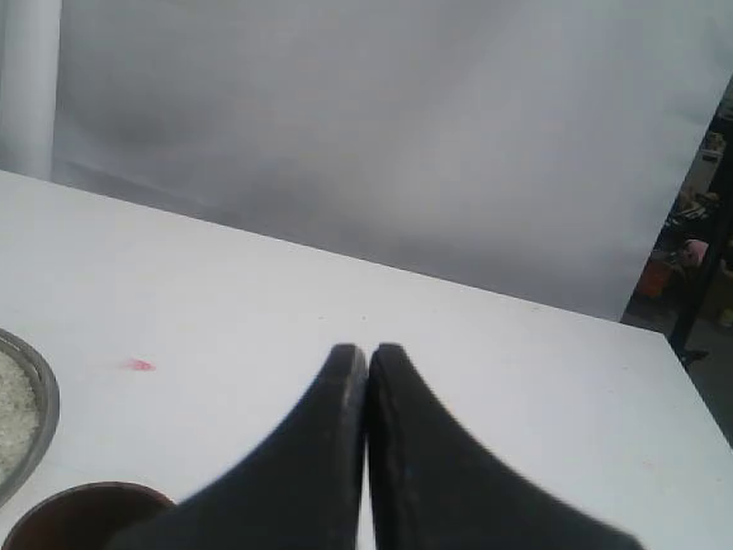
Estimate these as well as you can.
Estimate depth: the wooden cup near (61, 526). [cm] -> About 25.9 centimeters from the camera.
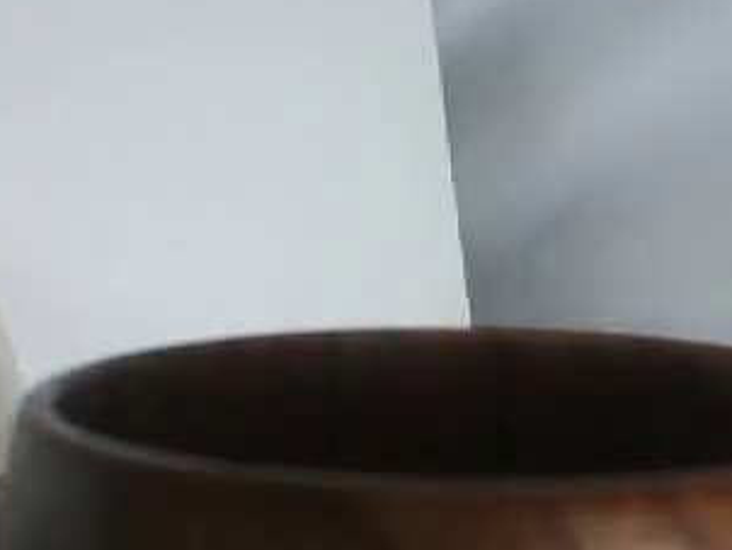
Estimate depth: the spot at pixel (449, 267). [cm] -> About 65.8 centimeters from the camera.
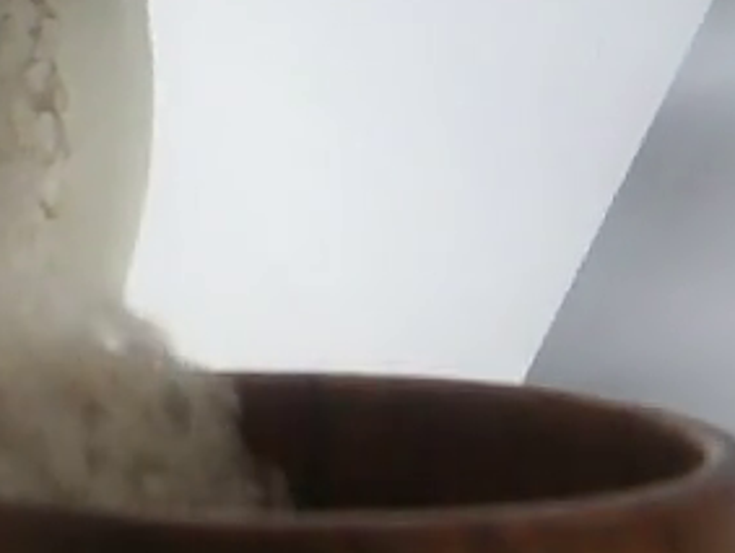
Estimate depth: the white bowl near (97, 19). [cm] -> About 17.7 centimeters from the camera.
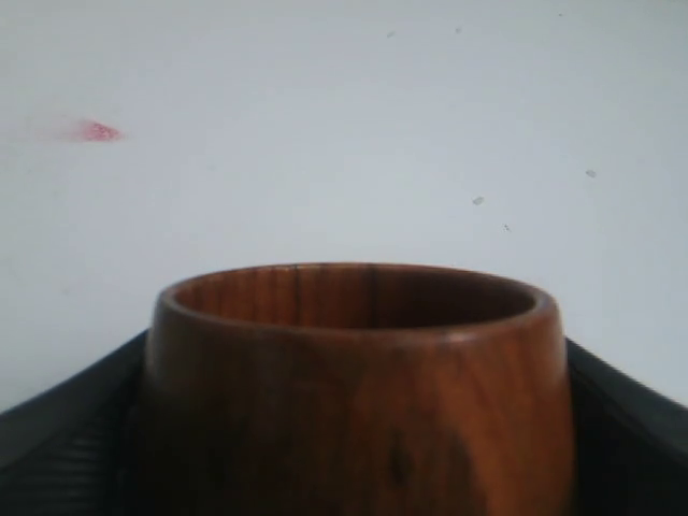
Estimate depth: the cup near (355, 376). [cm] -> About 6.7 centimeters from the camera.
